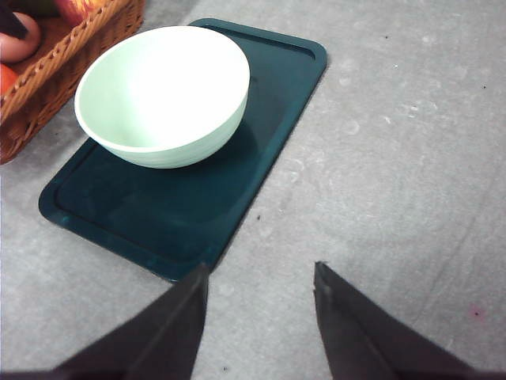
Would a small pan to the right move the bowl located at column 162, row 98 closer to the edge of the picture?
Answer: yes
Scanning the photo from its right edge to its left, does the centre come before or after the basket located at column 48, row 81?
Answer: before
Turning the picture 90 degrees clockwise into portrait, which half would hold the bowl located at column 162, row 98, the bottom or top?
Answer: top
